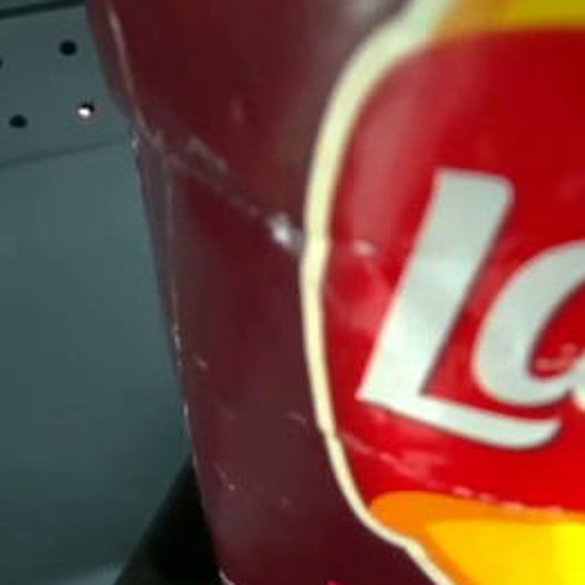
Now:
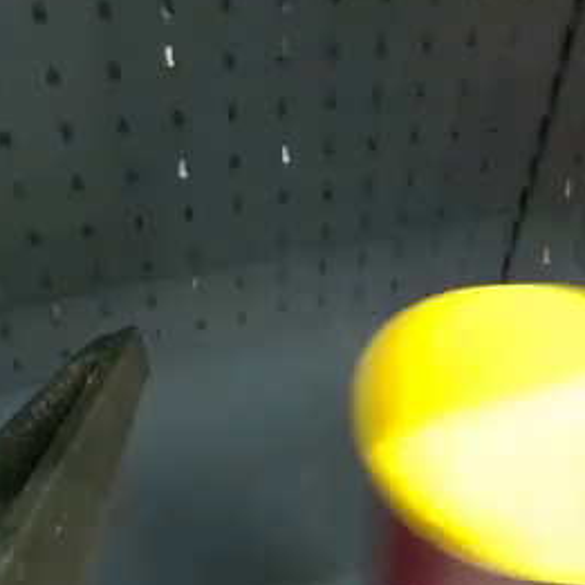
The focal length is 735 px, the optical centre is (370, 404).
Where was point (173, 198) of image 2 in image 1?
out of view
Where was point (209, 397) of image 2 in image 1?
[114, 213]
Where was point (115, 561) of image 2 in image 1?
out of view
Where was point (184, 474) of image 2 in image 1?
[68, 331]
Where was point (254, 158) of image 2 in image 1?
out of view
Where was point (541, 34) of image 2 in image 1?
out of view
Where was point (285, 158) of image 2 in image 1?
out of view
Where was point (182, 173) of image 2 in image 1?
out of view
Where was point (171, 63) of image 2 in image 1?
out of view
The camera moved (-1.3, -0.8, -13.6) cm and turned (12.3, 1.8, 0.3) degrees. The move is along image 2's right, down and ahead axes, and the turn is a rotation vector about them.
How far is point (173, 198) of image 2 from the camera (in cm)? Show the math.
Same point in image 1: out of view, so can't triangulate
Depth by eye ≈ 36.2 cm
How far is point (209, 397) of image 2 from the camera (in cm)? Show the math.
Same point in image 1: (114, 213)
Lens distortion: small
Corrected for the turn = (114, 213) rotated by (-12.3, -1.8, -0.3) degrees = (96, 375)
Disparity in x = 96 − 209 = -113 px
Pixels from centre = 96 − 370 = -274 px
Depth = (focal length × move right − pixels from centre × move ahead) ÷ disparity = (735 × (-1.3) − (-274) × (-13.6)) ÷ (-113) = (-955.5 − 3726.4) ÷ (-113) = -4681.9 ÷ (-113) = 41.4 cm
